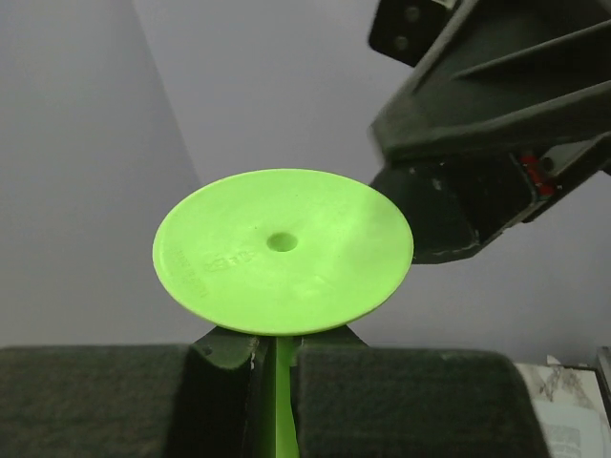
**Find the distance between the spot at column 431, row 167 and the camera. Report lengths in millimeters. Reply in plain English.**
From the viewpoint of this photo, the spot at column 431, row 167 is 191 mm away.

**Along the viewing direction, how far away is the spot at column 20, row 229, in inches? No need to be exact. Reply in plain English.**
The depth of the spot at column 20, row 229 is 21 in.

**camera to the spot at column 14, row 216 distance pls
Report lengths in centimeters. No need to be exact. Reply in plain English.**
From the lens, the spot at column 14, row 216 is about 52 cm away.

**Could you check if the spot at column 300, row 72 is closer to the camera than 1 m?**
Yes.

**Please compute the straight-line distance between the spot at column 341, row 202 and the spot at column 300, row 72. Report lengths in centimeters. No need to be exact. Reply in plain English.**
Going straight from the spot at column 341, row 202 to the spot at column 300, row 72 covers 58 cm.

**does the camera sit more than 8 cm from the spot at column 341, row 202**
Yes.

